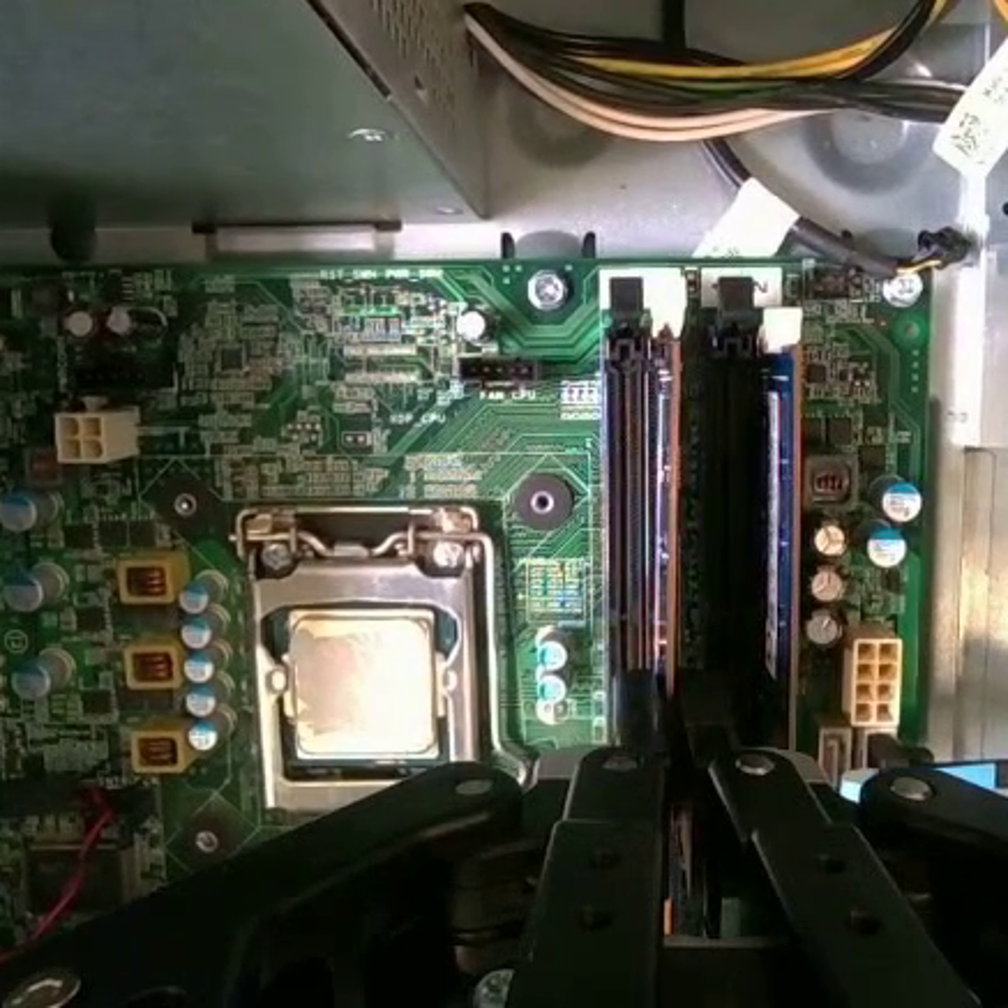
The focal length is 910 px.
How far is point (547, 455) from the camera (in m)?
0.189
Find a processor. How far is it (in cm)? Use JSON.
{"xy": [363, 681], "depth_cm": 19.0}
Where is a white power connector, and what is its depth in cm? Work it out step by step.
Pixel: (870, 674)
Edges: (870, 732), (873, 635)
Apparent size = √((873 − 870)² + (732 − 635)²) = 97 px
Physical size ≈ 2.0 cm
Depth = focal length × physical size / apparent size = 910 × 2.0 / 97 = 18.8 cm
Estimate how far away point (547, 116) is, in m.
0.190
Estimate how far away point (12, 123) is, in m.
0.109
